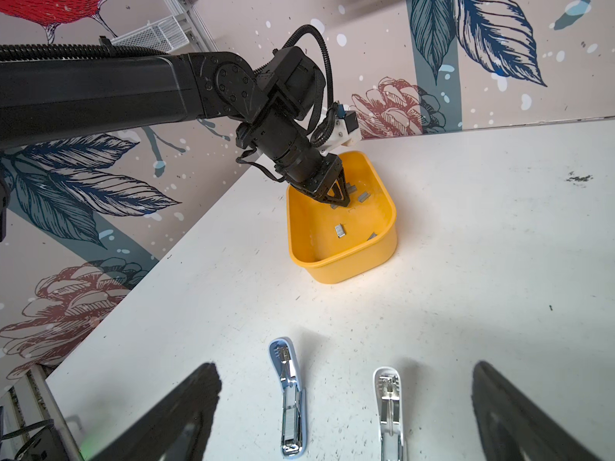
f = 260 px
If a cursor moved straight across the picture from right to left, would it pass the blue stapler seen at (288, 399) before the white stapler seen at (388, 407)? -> no
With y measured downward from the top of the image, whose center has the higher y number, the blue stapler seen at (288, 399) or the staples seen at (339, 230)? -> the blue stapler
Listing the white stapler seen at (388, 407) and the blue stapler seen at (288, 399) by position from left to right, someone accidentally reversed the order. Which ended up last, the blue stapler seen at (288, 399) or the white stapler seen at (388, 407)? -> the blue stapler
